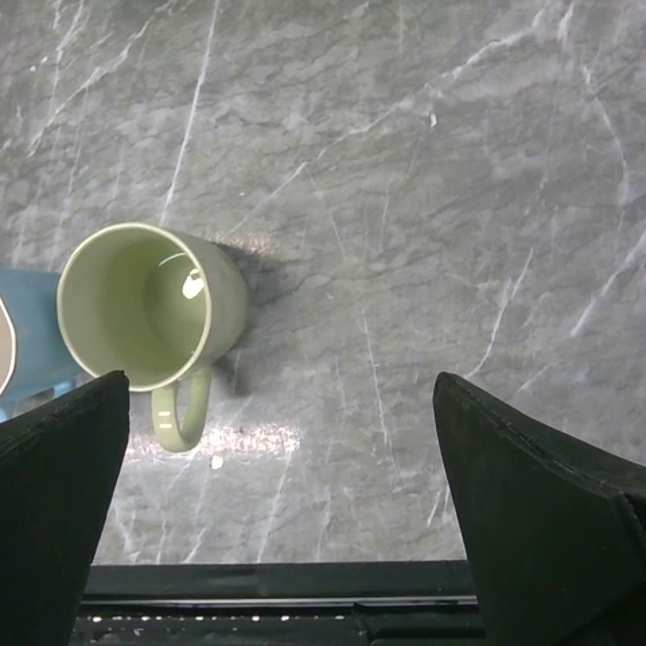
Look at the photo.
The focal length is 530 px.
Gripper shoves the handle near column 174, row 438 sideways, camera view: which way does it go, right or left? left
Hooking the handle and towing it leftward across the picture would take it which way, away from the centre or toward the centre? away from the centre
